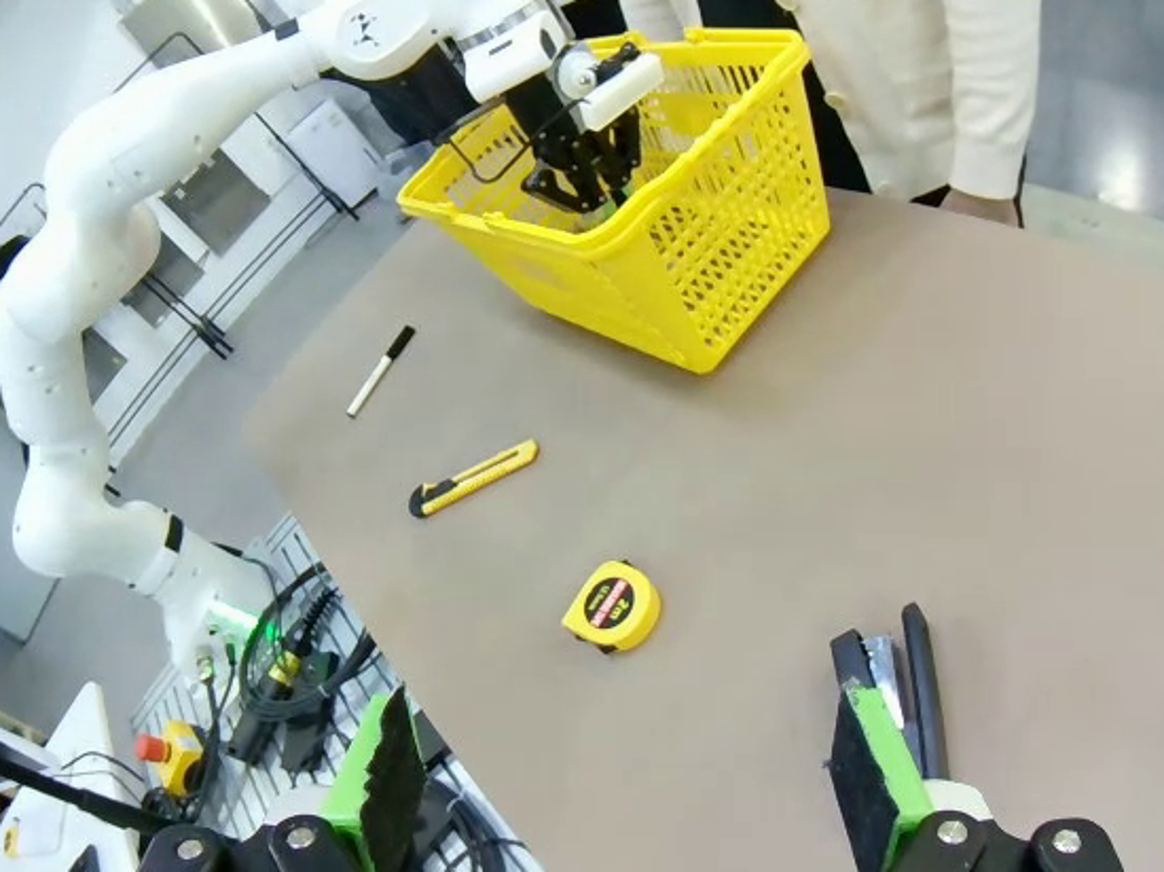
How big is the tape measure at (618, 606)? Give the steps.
Real size ≈ 5.6 cm
Endpoints: (594, 642), (640, 574)
Size in the image = √((640 − 594)² + (642 − 574)²) = 82 px
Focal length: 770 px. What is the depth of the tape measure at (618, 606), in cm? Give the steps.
Distance from the camera = focal length × real size ÷ size in the image = 770 × 5.6 ÷ 82 = 52.6 cm
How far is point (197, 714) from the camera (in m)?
0.945
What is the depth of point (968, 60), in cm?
53.1
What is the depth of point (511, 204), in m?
0.763
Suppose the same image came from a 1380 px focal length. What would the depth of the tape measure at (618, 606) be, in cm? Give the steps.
Distance from the camera = focal length × real size ÷ size in the image = 1380 × 5.6 ÷ 82 = 94.2 cm
